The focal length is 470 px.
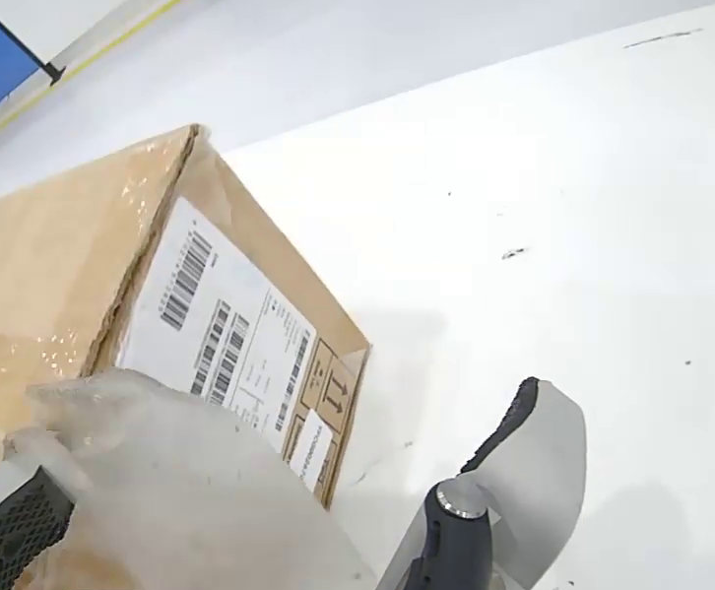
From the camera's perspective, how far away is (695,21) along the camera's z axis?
0.992ft

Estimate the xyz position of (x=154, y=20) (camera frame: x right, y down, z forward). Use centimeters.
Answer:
(-120.2, -162.6, 278.2)

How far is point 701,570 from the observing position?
180mm

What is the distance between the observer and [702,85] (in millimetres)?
282

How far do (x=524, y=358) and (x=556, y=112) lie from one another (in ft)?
0.50

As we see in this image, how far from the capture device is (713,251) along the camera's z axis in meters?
0.24

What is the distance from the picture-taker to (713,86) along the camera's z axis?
280mm

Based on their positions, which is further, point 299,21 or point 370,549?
point 299,21

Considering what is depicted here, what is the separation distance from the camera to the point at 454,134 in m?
0.34

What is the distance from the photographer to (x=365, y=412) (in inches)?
10.43

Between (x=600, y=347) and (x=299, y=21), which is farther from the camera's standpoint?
(x=299, y=21)

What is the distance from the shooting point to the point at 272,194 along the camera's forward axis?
0.39 m

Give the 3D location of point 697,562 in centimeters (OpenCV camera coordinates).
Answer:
(12.1, 9.5, 18.2)

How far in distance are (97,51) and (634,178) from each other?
3.65 metres

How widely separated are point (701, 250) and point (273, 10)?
2.29 meters

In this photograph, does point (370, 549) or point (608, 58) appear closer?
point (370, 549)

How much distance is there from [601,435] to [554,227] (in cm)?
11.0

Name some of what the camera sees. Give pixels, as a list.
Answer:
- shipping label (238, 325)
